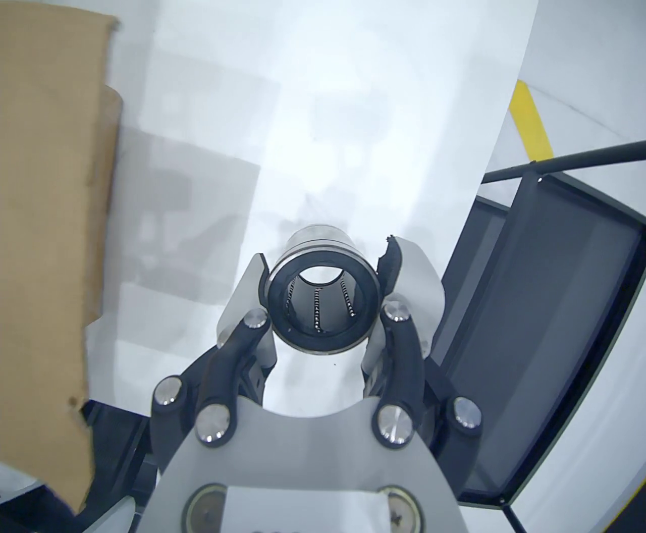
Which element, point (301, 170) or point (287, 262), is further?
point (301, 170)

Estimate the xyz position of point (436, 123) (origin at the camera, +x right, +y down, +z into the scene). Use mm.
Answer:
(115, -125, 216)

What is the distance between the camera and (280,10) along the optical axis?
0.639 feet

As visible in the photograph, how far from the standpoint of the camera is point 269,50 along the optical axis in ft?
0.664

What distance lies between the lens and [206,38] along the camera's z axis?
20.0 centimetres

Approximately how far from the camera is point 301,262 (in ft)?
0.318

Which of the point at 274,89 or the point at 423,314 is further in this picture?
the point at 274,89

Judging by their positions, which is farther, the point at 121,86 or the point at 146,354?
the point at 146,354

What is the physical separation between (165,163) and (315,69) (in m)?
0.163

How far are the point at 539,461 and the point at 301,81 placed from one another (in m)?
0.946

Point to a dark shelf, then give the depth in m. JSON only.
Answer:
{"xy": [544, 313], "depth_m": 0.480}

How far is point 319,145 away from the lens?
0.220 m

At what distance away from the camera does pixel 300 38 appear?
0.200m

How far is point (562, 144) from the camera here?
0.790 m

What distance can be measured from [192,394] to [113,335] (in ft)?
0.893

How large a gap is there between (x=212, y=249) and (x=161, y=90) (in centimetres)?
15.2

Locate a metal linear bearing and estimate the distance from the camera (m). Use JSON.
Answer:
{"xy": [324, 303], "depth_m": 0.129}

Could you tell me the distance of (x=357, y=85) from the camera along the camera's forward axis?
8.22 inches

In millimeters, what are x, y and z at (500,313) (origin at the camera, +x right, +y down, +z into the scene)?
(389, 116, 478)
